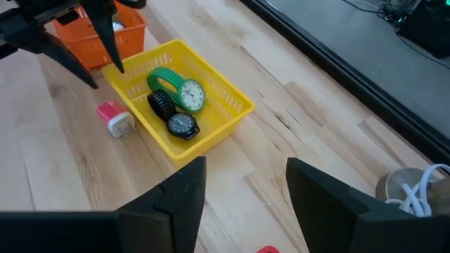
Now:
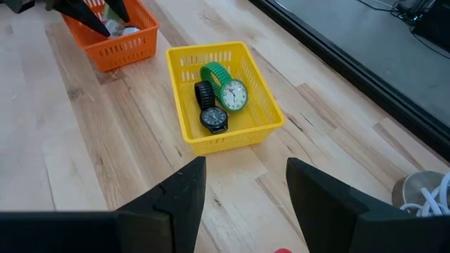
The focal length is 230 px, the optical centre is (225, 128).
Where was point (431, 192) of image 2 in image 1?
[412, 188]
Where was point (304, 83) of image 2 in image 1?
[292, 82]
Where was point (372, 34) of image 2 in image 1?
[359, 35]
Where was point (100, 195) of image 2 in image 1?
[84, 195]
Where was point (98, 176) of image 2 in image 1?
[81, 176]
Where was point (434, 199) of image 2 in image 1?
[414, 194]
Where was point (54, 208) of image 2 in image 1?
[34, 208]
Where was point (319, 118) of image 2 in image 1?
[306, 116]
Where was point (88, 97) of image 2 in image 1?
[72, 94]
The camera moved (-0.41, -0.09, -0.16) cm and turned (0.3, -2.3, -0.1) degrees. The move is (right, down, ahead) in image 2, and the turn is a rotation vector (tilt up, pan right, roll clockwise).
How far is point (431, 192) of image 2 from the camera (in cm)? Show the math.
In image 1: (412, 188)
Lens distortion: small
Corrected for the turn = (412, 188) rotated by (-0.3, 2.3, 0.1) degrees = (428, 192)
Disparity in x = 428 - 431 = -3 px, too small to triangulate
Estimated depth ≈ 24.2 cm
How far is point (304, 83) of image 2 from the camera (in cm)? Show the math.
In image 1: (292, 82)
Lens distortion: small
Corrected for the turn = (292, 82) rotated by (-0.3, 2.3, 0.1) degrees = (302, 83)
Disparity in x = 302 - 304 = -2 px, too small to triangulate
Estimated depth ≈ 37.5 cm
